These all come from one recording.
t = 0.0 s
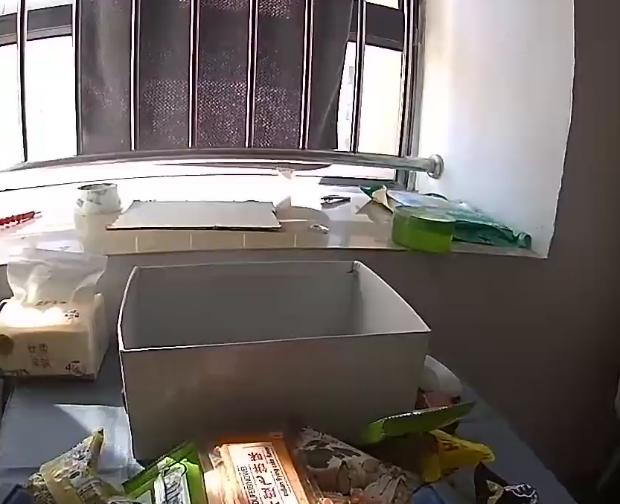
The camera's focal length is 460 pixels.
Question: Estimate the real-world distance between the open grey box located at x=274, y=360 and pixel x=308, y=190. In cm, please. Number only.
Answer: 74.0

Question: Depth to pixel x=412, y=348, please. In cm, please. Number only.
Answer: 42.3

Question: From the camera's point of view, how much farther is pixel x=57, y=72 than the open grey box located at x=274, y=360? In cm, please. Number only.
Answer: 46.0

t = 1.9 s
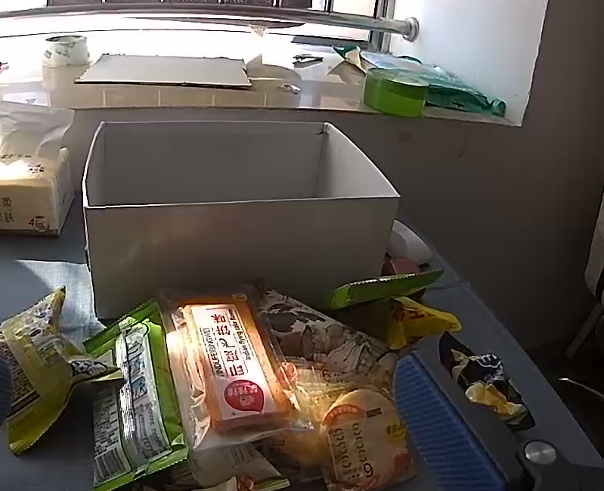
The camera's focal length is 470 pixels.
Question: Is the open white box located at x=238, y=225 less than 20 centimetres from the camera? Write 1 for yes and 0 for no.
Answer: 0

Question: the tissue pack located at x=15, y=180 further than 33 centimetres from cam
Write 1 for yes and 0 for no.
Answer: 1

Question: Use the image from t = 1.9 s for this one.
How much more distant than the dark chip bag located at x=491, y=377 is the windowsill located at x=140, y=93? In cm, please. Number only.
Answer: 24.2

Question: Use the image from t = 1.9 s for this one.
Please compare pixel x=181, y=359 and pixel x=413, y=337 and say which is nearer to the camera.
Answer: pixel x=181, y=359

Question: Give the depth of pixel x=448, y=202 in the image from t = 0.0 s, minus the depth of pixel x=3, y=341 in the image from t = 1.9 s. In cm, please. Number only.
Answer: 77.8

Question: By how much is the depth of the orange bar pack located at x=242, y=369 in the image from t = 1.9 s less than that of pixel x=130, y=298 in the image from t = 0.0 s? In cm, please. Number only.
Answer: 15.4

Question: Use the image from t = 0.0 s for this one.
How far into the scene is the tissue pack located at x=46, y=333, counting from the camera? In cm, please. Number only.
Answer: 44.3

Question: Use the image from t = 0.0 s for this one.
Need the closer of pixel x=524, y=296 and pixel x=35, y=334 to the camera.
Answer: pixel x=35, y=334

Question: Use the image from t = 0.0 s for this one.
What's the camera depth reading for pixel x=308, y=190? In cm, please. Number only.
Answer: 107.8

